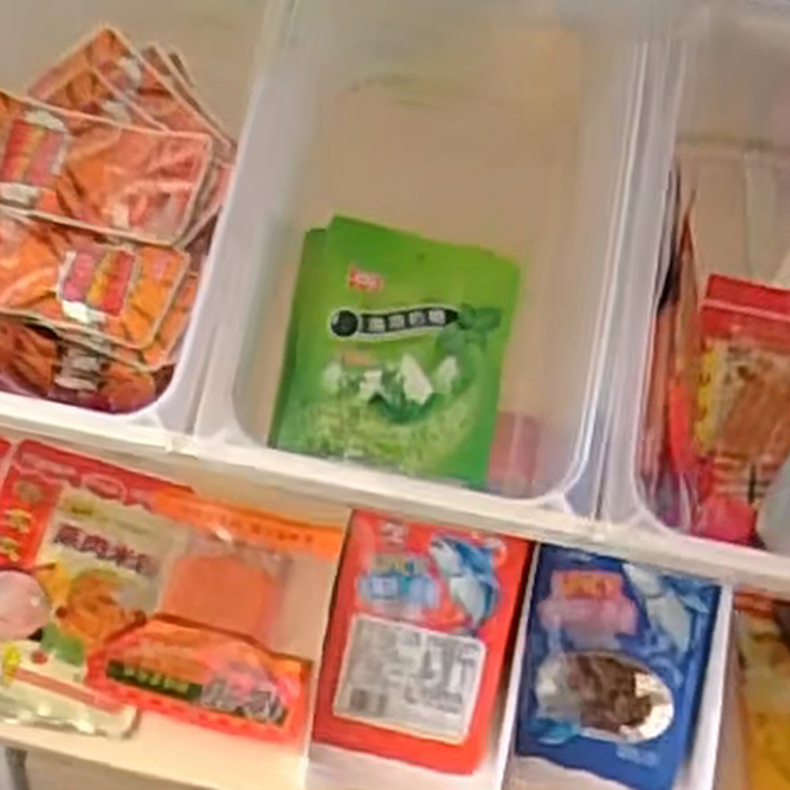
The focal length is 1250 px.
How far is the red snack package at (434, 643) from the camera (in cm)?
80.7
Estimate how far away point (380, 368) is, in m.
0.698
